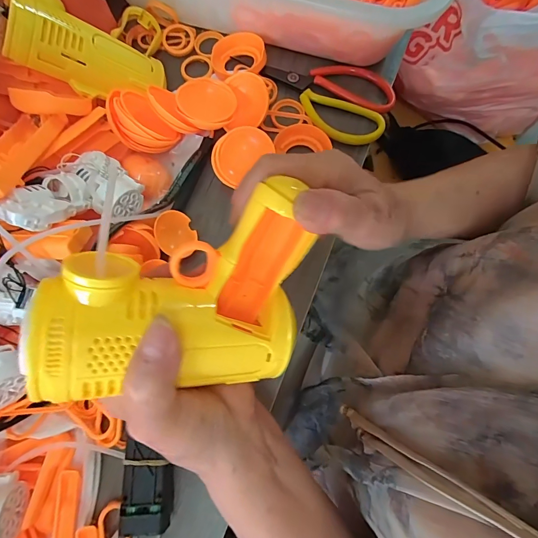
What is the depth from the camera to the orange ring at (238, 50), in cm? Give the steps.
Opposite edges: (210, 56), (266, 56)
True span parallel to the image plane ≈ 6.0 cm
Apparent span = 266 - 210 = 56 px
Focal length ≈ 340 px
Depth = focal length · true span / apparent span = 340 · 6.0 / 56 = 36.4 cm
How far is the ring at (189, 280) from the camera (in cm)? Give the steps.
Opposite edges: (168, 263), (217, 263)
True span parallel to the image plane ≈ 2.6 cm
Apparent span = 217 - 168 = 49 px
Depth = focal length · true span / apparent span = 340 · 2.6 / 49 = 18.0 cm
